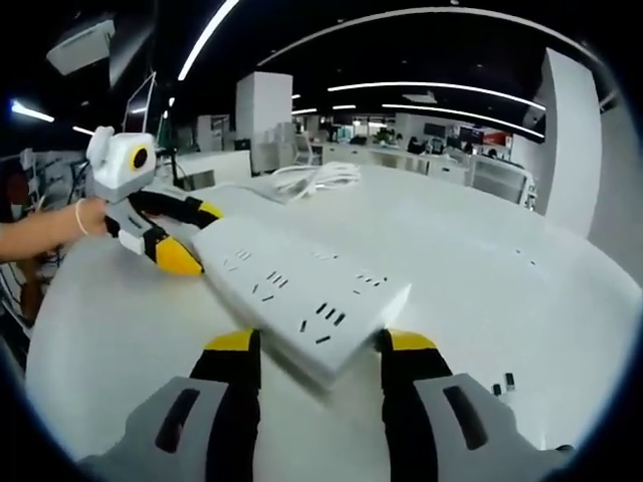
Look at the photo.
Which is the more distant of the spot at pixel [146, 173] and the spot at pixel [475, 238]?

spot at pixel [475, 238]

Compare the depth of the spot at pixel [332, 333] and the spot at pixel [246, 79]; which is closer to the camera?

spot at pixel [332, 333]

Range to the spot at pixel [305, 233] in centimetres? Digits only.

27.9

